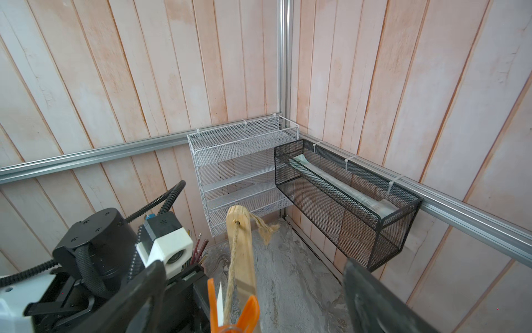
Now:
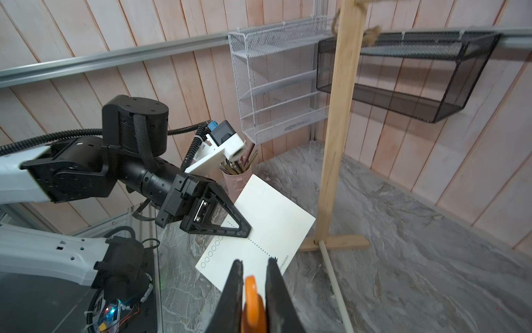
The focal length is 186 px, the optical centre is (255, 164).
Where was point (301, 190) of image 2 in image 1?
[256, 287]
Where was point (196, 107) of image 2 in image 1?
[155, 193]
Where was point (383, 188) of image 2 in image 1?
[339, 298]
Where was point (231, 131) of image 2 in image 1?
moved
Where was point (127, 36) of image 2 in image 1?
[83, 139]
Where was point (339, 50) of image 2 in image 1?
[233, 253]
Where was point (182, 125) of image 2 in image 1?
[138, 211]
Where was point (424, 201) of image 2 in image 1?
hidden
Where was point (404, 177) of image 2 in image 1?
hidden
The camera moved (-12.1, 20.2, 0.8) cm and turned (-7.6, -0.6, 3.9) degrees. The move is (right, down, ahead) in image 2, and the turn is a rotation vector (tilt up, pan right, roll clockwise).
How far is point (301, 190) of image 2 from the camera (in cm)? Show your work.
Same point in image 1: (256, 287)
Lens distortion: small, but non-square pixels can throw off triangulation
Estimated depth ~ 63.3 cm
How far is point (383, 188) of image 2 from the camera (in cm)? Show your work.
Same point in image 1: (339, 298)
Lens distortion: small, but non-square pixels can throw off triangulation
Estimated depth ~ 58.6 cm
